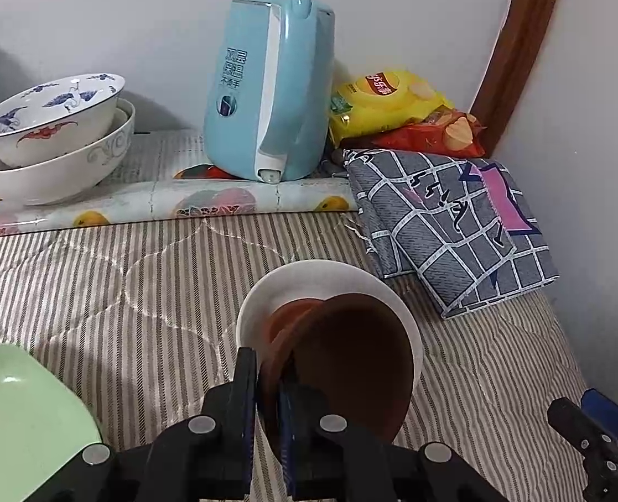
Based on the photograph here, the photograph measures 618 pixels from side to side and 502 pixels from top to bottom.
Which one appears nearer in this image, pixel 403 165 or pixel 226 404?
pixel 226 404

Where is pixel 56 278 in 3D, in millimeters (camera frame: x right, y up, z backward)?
(-222, -21, -240)

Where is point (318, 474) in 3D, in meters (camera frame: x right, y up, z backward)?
(0.004, -0.050, -0.065)

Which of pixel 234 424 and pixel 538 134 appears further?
pixel 538 134

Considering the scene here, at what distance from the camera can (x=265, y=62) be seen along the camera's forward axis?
0.912 feet

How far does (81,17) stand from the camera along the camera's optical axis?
273mm

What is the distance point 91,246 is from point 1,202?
0.150 m

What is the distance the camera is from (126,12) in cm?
29.7

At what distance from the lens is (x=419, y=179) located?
1.144ft

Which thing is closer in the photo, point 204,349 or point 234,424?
point 234,424

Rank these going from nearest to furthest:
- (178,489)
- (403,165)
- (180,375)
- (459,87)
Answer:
1. (178,489)
2. (180,375)
3. (403,165)
4. (459,87)

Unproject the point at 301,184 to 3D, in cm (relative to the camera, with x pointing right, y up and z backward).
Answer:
(-0.7, 6.9, -34.7)

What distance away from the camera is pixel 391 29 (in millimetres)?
423

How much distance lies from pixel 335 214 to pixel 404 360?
0.836ft

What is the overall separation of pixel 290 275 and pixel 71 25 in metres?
0.407

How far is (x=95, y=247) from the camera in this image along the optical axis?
0.274 meters

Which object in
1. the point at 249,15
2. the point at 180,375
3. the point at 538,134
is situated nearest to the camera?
the point at 180,375

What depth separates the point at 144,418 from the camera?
7.52 inches

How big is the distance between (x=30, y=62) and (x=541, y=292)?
0.745m

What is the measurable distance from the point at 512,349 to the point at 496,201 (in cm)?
17.9

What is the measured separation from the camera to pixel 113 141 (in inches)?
10.59

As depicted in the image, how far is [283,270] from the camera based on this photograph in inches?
9.10

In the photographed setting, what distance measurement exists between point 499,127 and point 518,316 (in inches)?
15.39
